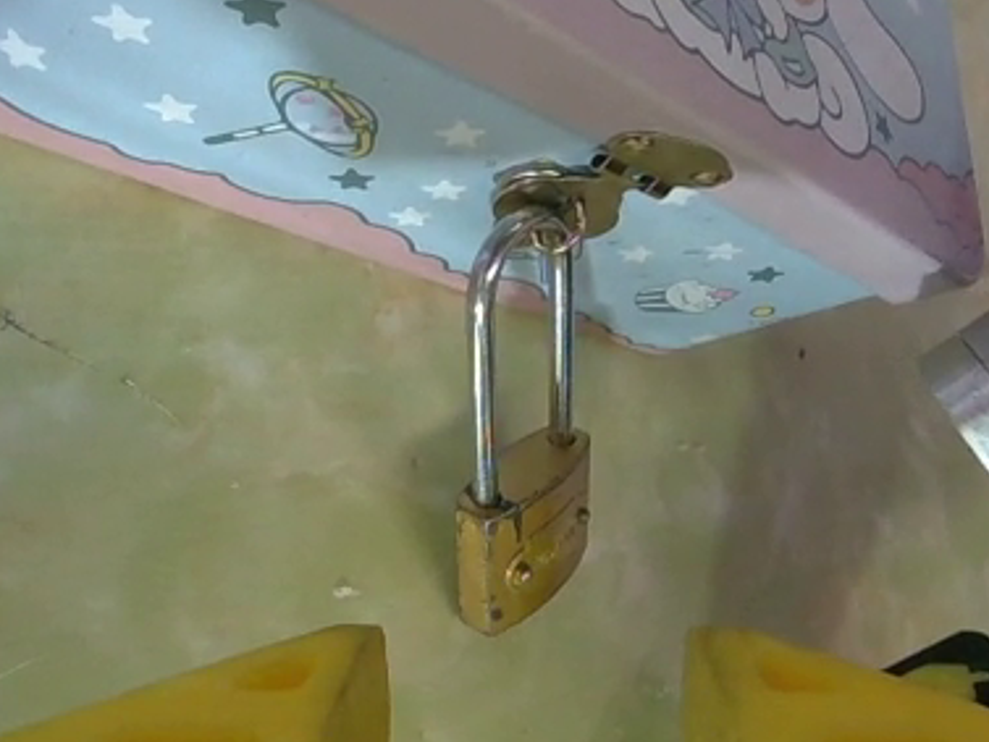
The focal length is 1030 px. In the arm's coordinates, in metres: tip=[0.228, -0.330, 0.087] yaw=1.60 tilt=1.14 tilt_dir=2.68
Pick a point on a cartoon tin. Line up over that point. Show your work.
Cartoon tin: at (208, 56)
Spot straight below the gripper: (156, 651)
Offset right in the picture ≈ -0.026 m, ignoring height (the point only appears right of the landing spot because of the viewpoint)
Offset up in the picture ≈ 0.064 m
Picture right, in the arm's axes = (cos(yaw), sin(yaw)) = (cos(1.60), sin(1.60)) = (-0.029, 1.000)
Picture up, in the arm's axes = (-sin(yaw), cos(yaw)) = (-1.000, -0.029)
Move = offset right × picture right + offset up × picture up = -0.026 × (-0.029, 1.000) + 0.064 × (-1.000, -0.029) = (-0.063, -0.028) m
Goal = tip + move = (0.228, -0.330) + (-0.063, -0.028) = (0.165, -0.358) m
Length of the move = √((-0.063)² + (-0.028)²) = 0.069 m
Lined up to begin with (within 0.02 m)? 0.069 ≥ 0.02, so no
